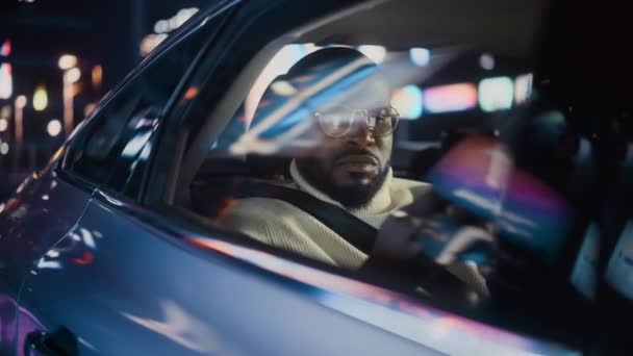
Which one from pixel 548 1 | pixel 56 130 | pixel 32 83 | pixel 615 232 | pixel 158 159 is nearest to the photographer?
pixel 615 232

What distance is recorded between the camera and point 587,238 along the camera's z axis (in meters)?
1.15

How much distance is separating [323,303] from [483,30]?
1477 millimetres

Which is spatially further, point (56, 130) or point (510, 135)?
point (56, 130)

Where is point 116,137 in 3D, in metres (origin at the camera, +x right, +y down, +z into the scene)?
(-0.63, -0.13, 2.61)

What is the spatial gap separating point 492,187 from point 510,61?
0.87 metres

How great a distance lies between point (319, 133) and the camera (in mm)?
2424

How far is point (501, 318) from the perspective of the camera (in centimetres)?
111

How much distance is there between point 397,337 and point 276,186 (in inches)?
47.4

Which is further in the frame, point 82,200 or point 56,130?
point 56,130

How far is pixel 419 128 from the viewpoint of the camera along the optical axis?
8.96 feet

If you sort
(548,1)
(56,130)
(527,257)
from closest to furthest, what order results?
(527,257), (548,1), (56,130)

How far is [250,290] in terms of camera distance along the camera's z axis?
1.54 meters

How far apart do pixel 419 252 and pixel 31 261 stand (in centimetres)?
130

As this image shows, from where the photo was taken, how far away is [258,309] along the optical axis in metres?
1.48

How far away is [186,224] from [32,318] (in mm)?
627

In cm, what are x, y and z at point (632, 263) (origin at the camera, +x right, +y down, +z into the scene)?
(40, 11, 104)

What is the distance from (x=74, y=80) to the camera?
24.7 metres

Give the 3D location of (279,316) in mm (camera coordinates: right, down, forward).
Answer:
(-63, 238, 1417)

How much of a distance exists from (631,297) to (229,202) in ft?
4.54

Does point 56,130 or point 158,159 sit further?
point 56,130

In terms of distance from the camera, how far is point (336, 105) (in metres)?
2.35

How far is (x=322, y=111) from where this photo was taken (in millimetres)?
2369
